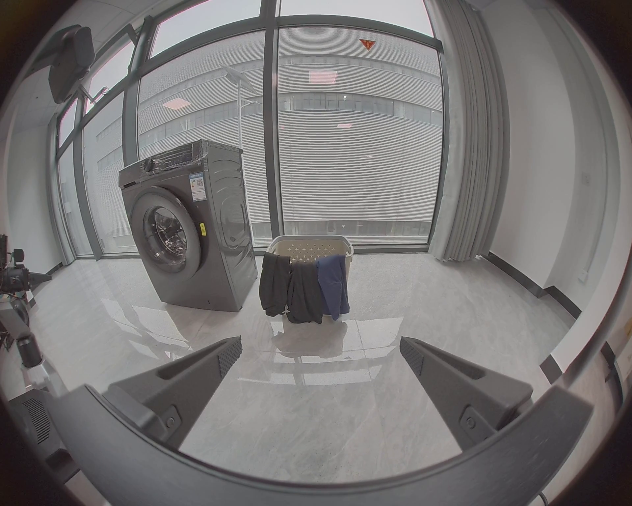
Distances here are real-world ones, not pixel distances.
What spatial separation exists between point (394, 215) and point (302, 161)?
931 mm

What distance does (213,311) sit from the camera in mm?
857

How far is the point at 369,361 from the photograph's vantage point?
0.607m

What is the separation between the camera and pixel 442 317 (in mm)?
778

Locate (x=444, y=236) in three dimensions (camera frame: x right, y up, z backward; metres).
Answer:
(1.068, 0.136, -1.229)

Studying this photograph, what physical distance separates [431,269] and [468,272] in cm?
36.8

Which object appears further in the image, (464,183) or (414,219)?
(414,219)

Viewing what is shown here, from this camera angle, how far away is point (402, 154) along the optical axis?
1.229m

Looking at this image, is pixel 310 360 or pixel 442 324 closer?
pixel 310 360

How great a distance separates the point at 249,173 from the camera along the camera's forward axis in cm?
123.8

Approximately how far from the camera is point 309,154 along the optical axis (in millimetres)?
1227

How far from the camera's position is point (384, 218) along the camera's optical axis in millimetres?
1470

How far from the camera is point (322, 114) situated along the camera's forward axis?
1093 mm

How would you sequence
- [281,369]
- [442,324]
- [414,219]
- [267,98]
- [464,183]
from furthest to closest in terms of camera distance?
[414,219], [464,183], [267,98], [442,324], [281,369]

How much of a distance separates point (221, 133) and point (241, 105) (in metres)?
0.266

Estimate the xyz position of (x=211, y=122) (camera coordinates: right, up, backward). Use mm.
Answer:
(-839, 1048, -1029)

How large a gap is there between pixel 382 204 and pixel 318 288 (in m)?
1.074

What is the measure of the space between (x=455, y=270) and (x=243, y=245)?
1607mm

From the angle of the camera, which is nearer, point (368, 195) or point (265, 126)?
point (265, 126)

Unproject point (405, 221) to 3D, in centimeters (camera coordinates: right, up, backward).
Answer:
(83.4, 29.4, -148.6)

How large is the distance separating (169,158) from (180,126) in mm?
1041

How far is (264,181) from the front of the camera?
127.0 cm

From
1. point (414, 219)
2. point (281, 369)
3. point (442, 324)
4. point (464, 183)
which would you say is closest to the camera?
point (281, 369)
